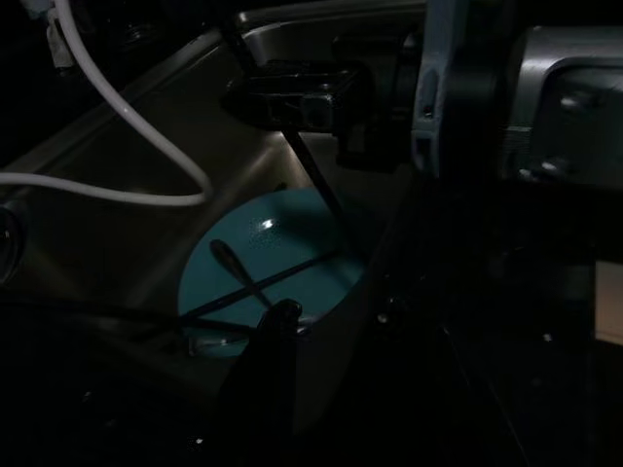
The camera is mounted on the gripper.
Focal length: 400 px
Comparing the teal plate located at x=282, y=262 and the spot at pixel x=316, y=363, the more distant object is the teal plate located at x=282, y=262.
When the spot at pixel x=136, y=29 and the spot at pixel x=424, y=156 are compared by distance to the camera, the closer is the spot at pixel x=424, y=156.
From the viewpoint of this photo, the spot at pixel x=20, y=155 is 37.4cm away.
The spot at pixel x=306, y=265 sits 38.0cm from the camera.
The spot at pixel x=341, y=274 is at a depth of 36.4cm.
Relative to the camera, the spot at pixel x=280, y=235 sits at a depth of 41.1cm.
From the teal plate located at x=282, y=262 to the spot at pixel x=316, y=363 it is 27.0cm.
